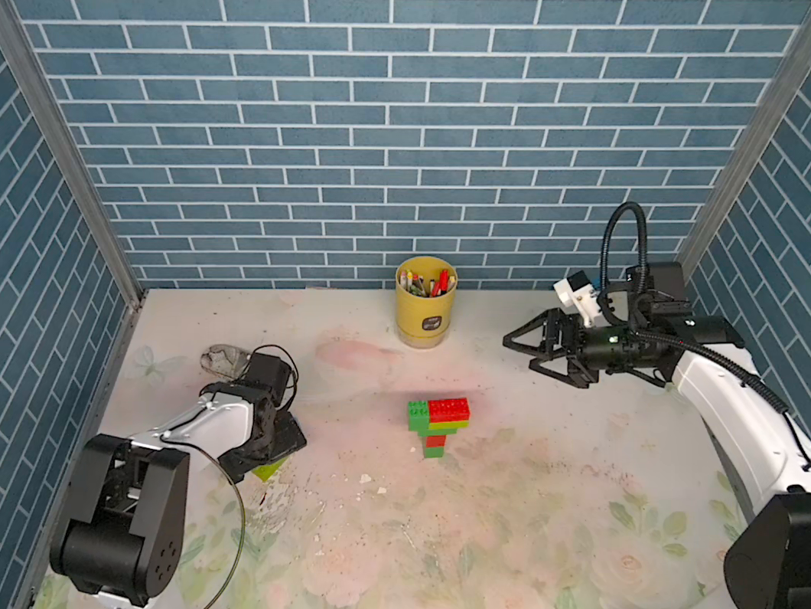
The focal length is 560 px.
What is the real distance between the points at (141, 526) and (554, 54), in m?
0.87
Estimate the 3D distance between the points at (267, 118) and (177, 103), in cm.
14.7
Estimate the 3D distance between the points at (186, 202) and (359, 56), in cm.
44.2
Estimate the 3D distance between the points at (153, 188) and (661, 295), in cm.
89.6
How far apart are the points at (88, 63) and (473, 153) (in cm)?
64.9
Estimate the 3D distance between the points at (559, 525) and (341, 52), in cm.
82.6
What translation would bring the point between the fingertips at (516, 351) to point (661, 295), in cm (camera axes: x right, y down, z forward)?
13.6, -6.9, -14.4
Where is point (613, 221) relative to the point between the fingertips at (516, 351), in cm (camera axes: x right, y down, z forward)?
11.3, -17.3, -6.4
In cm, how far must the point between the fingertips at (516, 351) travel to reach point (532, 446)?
26.2
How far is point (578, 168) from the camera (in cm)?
104.4
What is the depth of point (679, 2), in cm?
82.7
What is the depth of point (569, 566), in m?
0.87
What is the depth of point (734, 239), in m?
1.06
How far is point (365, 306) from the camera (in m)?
1.22
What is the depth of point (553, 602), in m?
0.83
